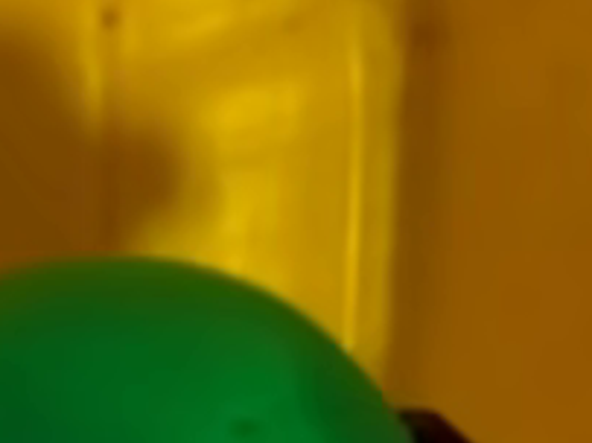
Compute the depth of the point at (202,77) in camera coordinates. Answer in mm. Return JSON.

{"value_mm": 207}

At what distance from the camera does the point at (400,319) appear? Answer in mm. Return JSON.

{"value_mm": 226}

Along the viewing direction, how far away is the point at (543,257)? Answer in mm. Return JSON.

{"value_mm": 200}

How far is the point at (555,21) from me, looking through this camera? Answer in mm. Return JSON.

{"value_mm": 188}

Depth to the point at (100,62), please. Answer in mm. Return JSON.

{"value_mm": 201}

